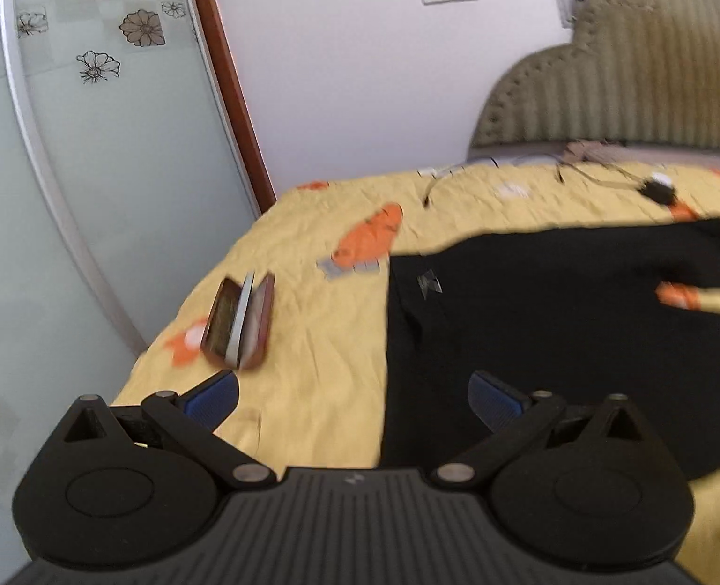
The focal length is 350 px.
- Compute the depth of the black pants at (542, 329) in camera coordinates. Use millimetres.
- 291 millimetres
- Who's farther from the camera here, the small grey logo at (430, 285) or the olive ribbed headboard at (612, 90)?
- The olive ribbed headboard
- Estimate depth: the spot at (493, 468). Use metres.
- 0.062 metres
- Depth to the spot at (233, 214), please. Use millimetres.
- 1107 millimetres
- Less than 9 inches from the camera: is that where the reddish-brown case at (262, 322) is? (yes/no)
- No
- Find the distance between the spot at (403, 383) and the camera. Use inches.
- 11.0 inches
